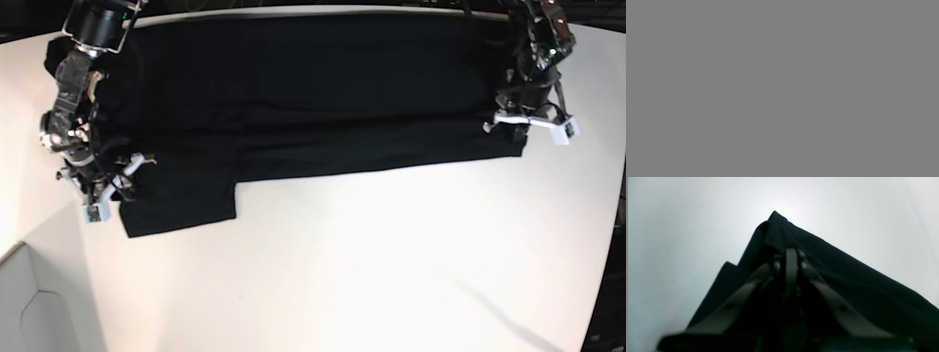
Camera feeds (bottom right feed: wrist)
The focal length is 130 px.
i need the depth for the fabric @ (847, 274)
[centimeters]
That's 16.4 centimeters.

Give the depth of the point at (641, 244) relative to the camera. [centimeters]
I'd say 11.4 centimeters.

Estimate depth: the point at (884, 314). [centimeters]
Close to 17.2 centimeters.

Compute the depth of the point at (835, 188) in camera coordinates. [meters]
I'd say 0.183 meters.

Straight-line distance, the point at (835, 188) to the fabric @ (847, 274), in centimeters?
I'd say 12.0 centimeters.

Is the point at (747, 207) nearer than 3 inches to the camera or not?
no

